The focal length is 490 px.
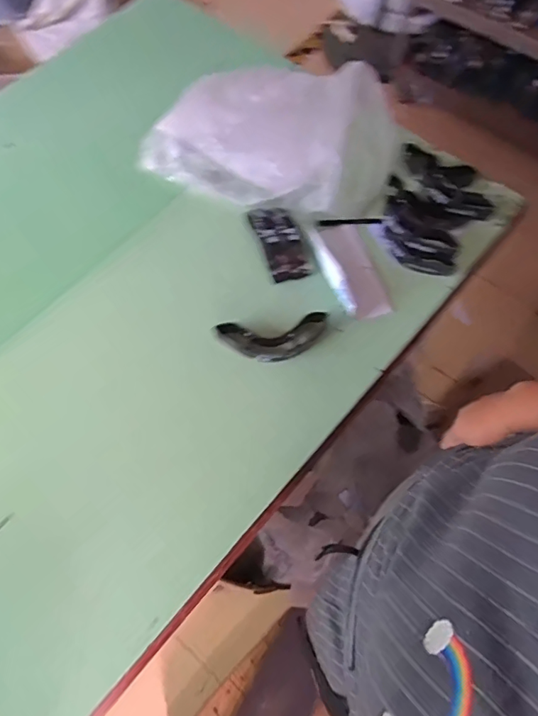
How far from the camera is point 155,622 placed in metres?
0.694

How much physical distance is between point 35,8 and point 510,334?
2.115m

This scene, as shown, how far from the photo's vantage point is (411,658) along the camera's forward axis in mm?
238

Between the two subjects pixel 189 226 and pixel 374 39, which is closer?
pixel 189 226

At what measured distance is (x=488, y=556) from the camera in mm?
245

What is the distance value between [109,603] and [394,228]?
2.510 ft

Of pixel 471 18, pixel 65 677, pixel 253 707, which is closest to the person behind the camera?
pixel 65 677

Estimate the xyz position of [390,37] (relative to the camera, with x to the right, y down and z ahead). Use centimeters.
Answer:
(47.9, -126.0, 191.6)

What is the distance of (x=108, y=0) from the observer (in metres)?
1.897

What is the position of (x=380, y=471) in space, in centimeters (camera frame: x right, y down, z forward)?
(22.9, 23.5, 100.3)

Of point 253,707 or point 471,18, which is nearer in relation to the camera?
point 253,707

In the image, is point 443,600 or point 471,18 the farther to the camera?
point 471,18

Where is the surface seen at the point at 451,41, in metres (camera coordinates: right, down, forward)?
(0.681, -1.181, 1.816)

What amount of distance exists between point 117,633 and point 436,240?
0.801m

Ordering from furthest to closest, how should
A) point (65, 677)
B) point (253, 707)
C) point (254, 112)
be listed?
point (253, 707) > point (254, 112) > point (65, 677)

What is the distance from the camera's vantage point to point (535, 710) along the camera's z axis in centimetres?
18.7

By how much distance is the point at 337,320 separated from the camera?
83.5cm

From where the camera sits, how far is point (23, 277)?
91.6 cm

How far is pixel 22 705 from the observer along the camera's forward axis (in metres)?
0.664

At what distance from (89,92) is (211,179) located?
36.5 cm

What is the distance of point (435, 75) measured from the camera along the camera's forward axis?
75.62 inches

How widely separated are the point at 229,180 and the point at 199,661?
1.205 m

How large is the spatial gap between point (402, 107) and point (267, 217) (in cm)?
160.3
